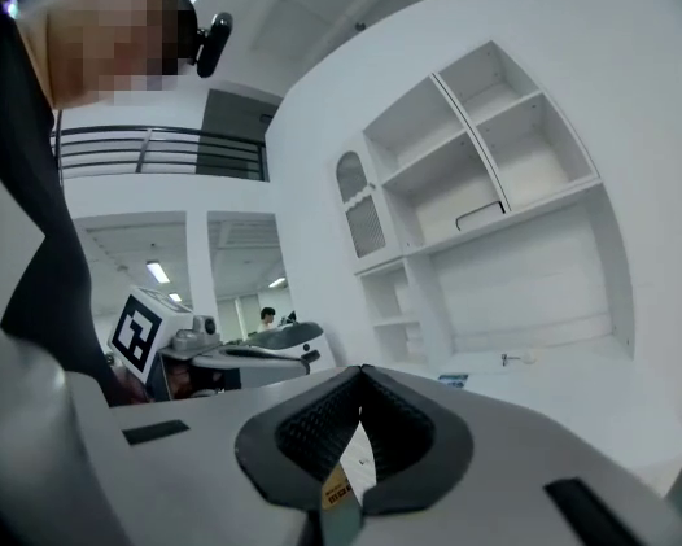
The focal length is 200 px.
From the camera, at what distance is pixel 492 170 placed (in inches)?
17.75

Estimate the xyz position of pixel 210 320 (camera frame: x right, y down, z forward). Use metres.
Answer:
(-0.161, 0.059, 0.220)

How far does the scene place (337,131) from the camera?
4.082ft

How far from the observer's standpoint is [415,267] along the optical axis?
78.3 cm

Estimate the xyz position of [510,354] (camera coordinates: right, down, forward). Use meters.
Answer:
(0.646, 0.328, 0.570)

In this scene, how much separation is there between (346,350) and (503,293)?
95.9 cm

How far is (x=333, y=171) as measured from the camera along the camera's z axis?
3.273ft

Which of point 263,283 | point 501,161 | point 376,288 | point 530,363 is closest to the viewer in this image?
point 530,363

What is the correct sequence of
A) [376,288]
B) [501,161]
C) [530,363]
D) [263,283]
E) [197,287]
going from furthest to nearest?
1. [263,283]
2. [197,287]
3. [376,288]
4. [501,161]
5. [530,363]

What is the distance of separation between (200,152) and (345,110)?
1651mm

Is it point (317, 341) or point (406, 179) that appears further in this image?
point (317, 341)

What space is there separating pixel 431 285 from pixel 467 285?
16.8 cm

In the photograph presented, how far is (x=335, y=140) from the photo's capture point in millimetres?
1261

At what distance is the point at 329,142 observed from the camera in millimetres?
1292

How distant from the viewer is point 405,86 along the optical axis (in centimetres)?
85.1

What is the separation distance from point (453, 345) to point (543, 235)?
0.640m

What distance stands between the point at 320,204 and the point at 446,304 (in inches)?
40.99

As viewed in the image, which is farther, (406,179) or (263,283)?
(263,283)

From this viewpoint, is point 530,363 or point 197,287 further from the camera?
point 197,287

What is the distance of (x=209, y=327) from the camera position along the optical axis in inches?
8.43

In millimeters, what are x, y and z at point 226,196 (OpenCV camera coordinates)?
(-1083, -698, 1649)

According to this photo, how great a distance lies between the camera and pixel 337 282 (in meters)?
1.271

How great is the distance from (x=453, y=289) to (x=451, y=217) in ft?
1.115
